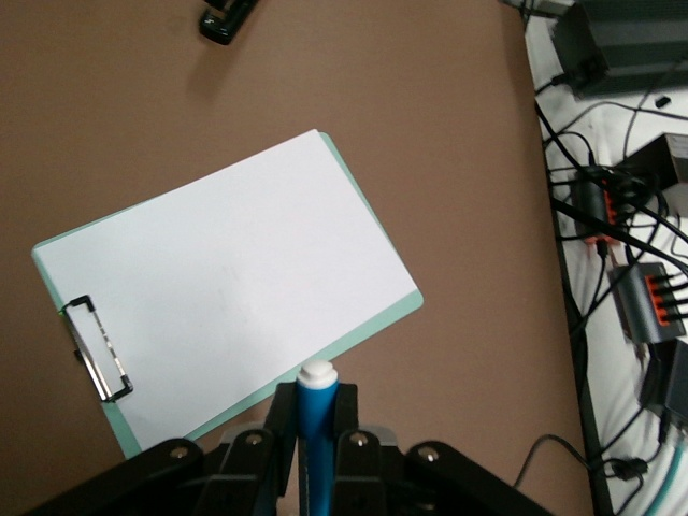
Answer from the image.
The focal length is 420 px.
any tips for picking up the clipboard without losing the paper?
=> grip board and paper together by an edge
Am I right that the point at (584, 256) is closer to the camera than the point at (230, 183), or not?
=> Nope.
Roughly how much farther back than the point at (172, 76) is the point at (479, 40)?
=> About 0.110 metres.
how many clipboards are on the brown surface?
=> there's one clipboard.
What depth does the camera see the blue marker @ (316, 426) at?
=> About 0.152 metres.
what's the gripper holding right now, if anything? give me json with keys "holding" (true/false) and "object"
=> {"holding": true, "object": "blue marker with a white end"}
